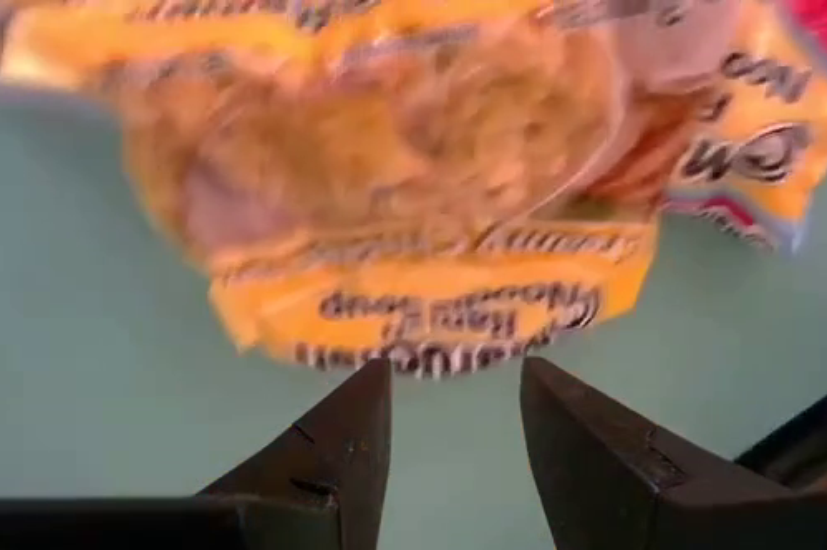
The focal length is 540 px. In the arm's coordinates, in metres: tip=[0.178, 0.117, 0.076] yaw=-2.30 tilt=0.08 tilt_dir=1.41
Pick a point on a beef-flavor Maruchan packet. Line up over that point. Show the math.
Beef-flavor Maruchan packet: pixel (802, 98)
Spot straight below the gripper: (469, 320)
Gap right in the image ≈ 0.080 m
Gap up in the image ≈ 0.055 m
Image right, in the arm's axes = (cos(yaw), sin(yaw)) = (cos(-2.30), sin(-2.30)) = (-0.666, -0.746)
Image up, in the arm's axes = (-sin(yaw), cos(yaw)) = (0.746, -0.666)
Move = gap right × image right + gap up × image up = 0.080 × (-0.666, -0.746) + 0.055 × (0.746, -0.666) = (-0.012, -0.096) m
Target = tip + move = (0.178, 0.117) + (-0.012, -0.096) = (0.166, 0.021) m
Length of the move = √((-0.012)² + (-0.096)²) = 0.097 m
Lined up already (within 0.02 m)? 0.097 ≥ 0.02, so no
